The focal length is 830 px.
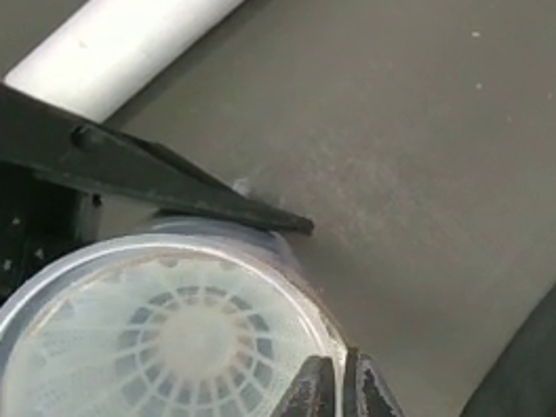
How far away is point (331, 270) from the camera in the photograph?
516 mm

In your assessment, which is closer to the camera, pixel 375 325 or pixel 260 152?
pixel 375 325

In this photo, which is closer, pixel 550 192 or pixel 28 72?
pixel 550 192

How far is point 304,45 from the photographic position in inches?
22.10

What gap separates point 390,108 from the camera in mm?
525

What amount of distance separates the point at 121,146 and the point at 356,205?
0.272 m

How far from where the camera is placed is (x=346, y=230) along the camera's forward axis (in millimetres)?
518

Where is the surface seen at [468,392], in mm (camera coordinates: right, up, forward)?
(109, -106, 461)

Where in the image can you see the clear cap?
(142, 380)

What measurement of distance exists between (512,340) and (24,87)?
0.357 metres

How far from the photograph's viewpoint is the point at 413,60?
0.526m

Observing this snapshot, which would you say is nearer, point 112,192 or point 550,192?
point 112,192

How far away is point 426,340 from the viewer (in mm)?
480

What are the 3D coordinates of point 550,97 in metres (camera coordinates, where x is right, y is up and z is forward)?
(0.163, 0.066, 0.483)

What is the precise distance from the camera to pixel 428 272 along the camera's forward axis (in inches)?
19.25

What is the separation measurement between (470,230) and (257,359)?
0.340 metres

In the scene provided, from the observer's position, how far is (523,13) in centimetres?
50.2

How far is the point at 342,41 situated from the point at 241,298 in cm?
40.8
